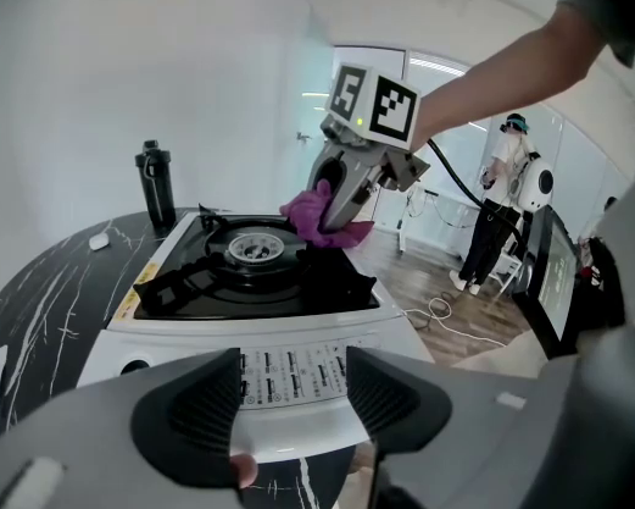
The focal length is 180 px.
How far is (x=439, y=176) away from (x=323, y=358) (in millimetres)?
2815

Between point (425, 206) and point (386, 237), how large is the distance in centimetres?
68.4

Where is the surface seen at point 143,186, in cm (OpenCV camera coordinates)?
(-41.7, -17.4, 31.8)

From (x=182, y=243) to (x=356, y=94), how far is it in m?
0.253

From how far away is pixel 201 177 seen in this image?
936 mm

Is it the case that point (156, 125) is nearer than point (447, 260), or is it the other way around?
point (156, 125)

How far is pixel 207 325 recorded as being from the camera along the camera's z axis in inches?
4.47

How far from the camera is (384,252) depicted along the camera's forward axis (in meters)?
2.186

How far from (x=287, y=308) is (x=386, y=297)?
99 mm

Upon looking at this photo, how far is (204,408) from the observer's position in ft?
0.141

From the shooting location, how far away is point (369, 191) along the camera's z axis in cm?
20.9

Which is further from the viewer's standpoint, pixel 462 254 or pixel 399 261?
pixel 462 254

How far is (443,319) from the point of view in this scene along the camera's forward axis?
1.384m

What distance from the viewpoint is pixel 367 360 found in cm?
7.4

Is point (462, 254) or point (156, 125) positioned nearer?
point (156, 125)

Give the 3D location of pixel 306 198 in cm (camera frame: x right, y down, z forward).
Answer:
(-1.3, -7.1, 22.7)

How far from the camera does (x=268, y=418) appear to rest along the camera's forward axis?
74 mm

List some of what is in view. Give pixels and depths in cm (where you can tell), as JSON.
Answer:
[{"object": "person", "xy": [507, 216]}, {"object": "cloth", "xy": [323, 219], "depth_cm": 23.0}]
